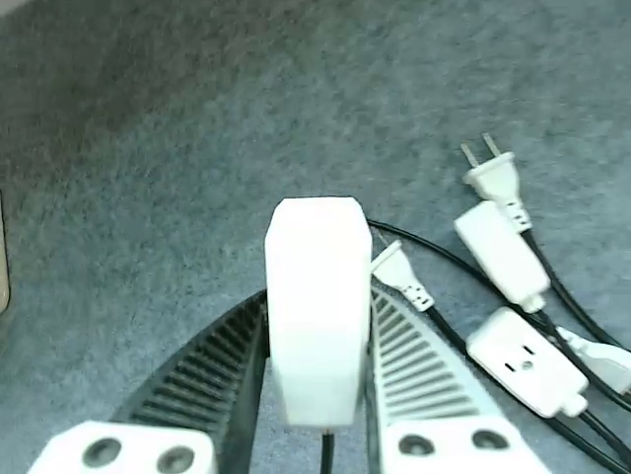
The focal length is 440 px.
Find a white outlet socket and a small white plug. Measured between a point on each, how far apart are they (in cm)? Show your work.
White outlet socket: pixel (316, 257), depth: about 10.7 cm
Small white plug: pixel (400, 273), depth: about 23.6 cm
Difference across the image: about 4.7 cm
Depth difference = 23.6 - 10.7 = 12.9 cm
Straight-line distance = sqrt(difference across the image^2 + depth difference^2) = sqrt(4.7^2 + 12.9^2) = 13.7 cm
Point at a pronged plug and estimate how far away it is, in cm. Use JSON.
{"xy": [490, 171], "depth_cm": 21.7}
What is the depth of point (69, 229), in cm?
31.5
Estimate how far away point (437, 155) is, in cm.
23.8
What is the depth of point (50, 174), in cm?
31.7
